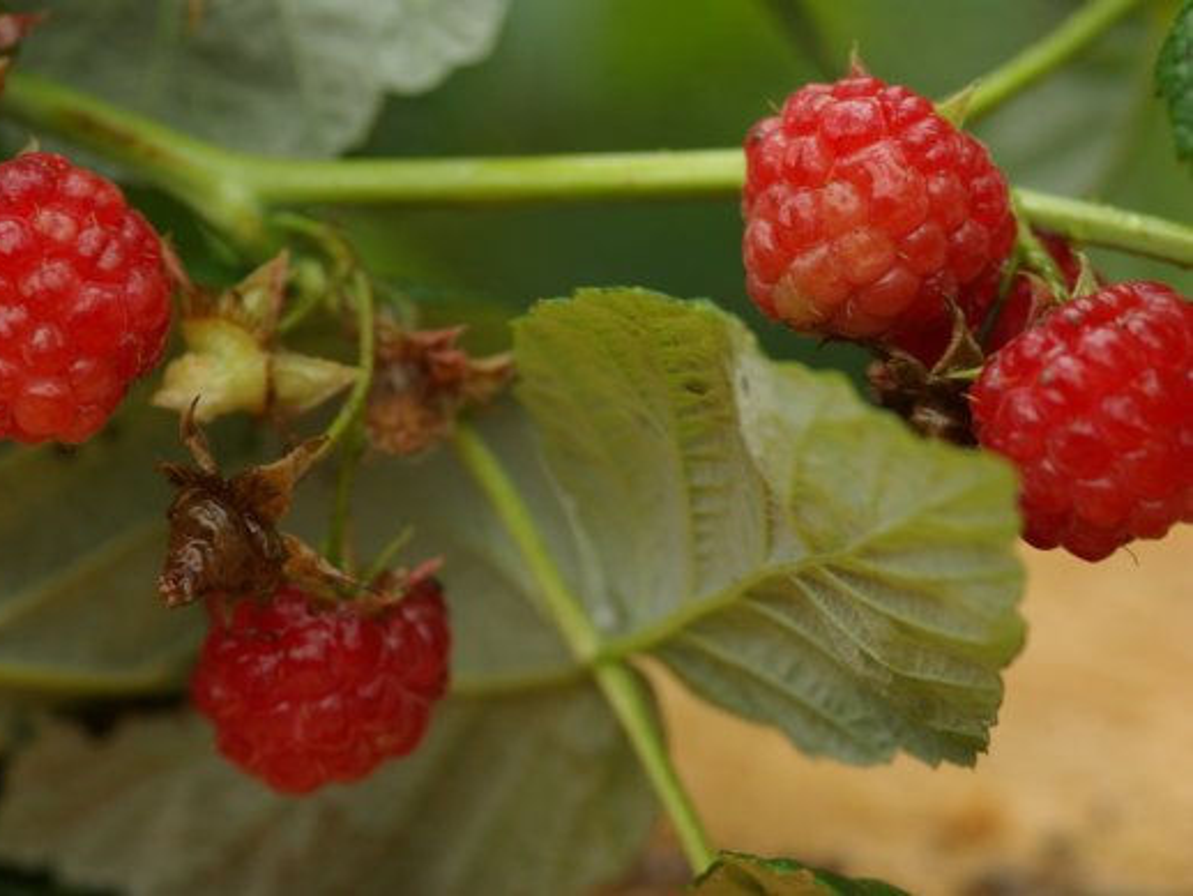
The 3D distance between the ripe red raspberry located at <38, 300> and the green leaf located at <401, 821> comes to eight centimetres.
The camera is separated from the spot at pixel <669, 107> by twenty-nine centimetres.
The segment joining the spot at pixel <535, 733> and the spot at pixel <669, 107> has a length of seven centimetres.
Looking at the ripe red raspberry located at <38, 300> and the green stem located at <588, 646>, the camera sits closer to the ripe red raspberry.
